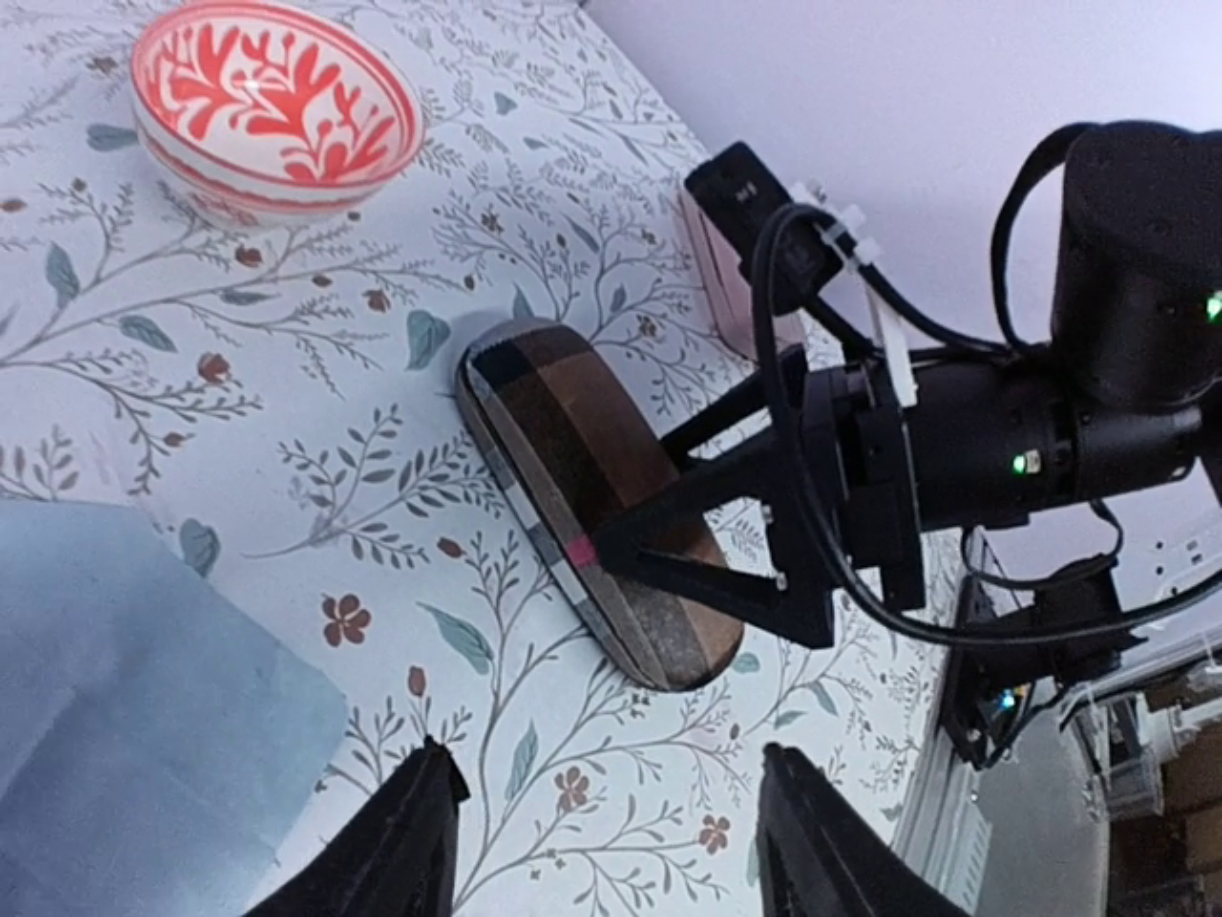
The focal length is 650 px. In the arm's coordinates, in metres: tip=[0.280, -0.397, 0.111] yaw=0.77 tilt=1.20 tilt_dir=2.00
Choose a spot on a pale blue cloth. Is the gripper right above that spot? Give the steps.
Pale blue cloth: at (167, 736)
Where the gripper would land: (367, 799)
Error right in the picture ≈ -0.059 m
Error up in the picture ≈ 0.005 m
Picture right, in the arm's axes = (cos(yaw), sin(yaw)) = (cos(0.77), sin(0.77)) = (0.718, 0.696)
Picture up, in the arm's axes = (-sin(yaw), cos(yaw)) = (-0.696, 0.718)
Move = error right × picture right + error up × picture up = -0.059 × (0.718, 0.696) + 0.005 × (-0.696, 0.718) = (-0.046, -0.037) m
New position = tip + move = (0.280, -0.397) + (-0.046, -0.037) = (0.234, -0.434) m
Length of the move = √((-0.046)² + (-0.037)²) = 0.059 m
Lined up (within 0.02 m)? 0.059 ≥ 0.02, so no
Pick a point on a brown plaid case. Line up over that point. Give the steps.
Brown plaid case: at (569, 449)
Where the gripper would land: (367, 799)
Error right in the picture ≈ 0.042 m
Error up in the picture ≈ 0.122 m
Picture right, in the arm's axes = (cos(yaw), sin(yaw)) = (cos(0.77), sin(0.77)) = (0.718, 0.696)
Picture up, in the arm's axes = (-sin(yaw), cos(yaw)) = (-0.696, 0.718)
Move = error right × picture right + error up × picture up = 0.042 × (0.718, 0.696) + 0.122 × (-0.696, 0.718) = (-0.055, 0.117) m
New position = tip + move = (0.280, -0.397) + (-0.055, 0.117) = (0.225, -0.280) m
Length of the move = √((-0.055)² + 0.117²) = 0.129 m
Lined up already (within 0.02 m)? 0.129 ≥ 0.02, so no
